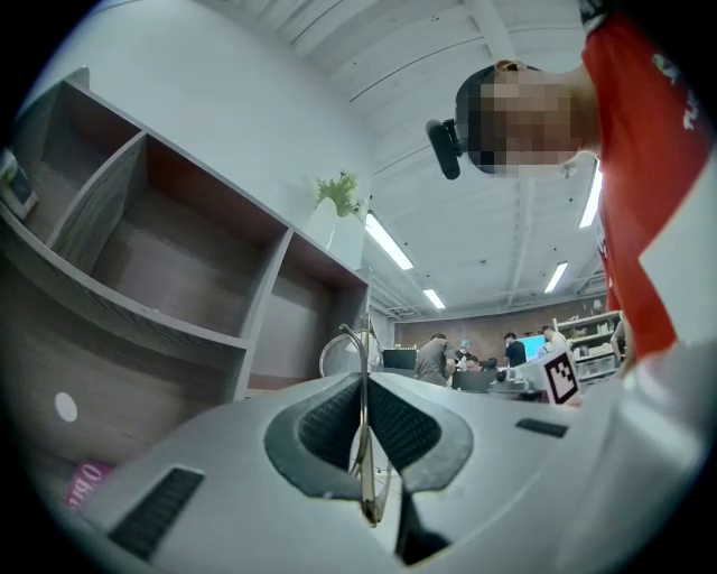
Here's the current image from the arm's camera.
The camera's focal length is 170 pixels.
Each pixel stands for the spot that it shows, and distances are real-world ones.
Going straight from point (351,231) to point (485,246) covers 2768 mm.
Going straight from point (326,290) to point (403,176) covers 1819 mm.
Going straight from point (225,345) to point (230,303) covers 133 mm.
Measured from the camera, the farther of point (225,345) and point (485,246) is point (485,246).
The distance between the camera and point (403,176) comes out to 1664 mm.
